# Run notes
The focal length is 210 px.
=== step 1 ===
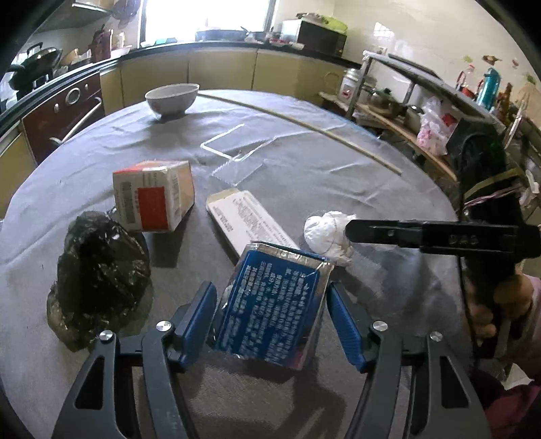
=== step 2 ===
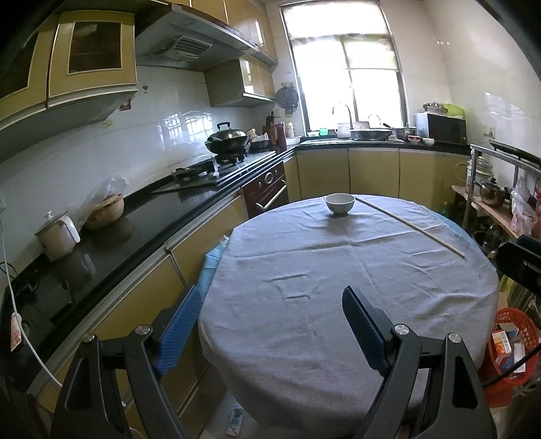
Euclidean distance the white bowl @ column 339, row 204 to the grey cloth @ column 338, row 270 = 295mm
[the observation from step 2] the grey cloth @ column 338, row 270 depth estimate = 480mm
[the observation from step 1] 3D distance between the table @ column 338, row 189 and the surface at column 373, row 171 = 115mm
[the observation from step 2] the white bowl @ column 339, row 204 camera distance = 692mm
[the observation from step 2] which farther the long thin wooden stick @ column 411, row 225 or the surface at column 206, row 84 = the surface at column 206, row 84
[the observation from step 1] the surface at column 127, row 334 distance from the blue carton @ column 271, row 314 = 118mm
